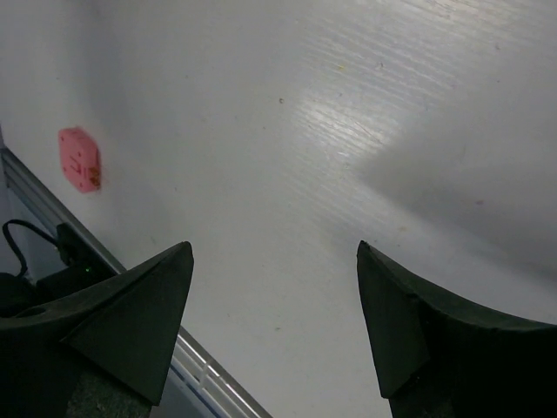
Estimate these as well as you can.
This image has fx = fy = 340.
> What is the true 3D distance from the point at [92, 43] to the point at [492, 266], in meters? Answer in JSON.
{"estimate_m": 0.361}
> Is the point at [92, 43] at less than 0.7 m from the camera? Answer in JSON.
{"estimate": true}
> How far off is the point at [379, 142] from whoever took this picture, in meters? Answer in JSON.
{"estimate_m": 0.180}
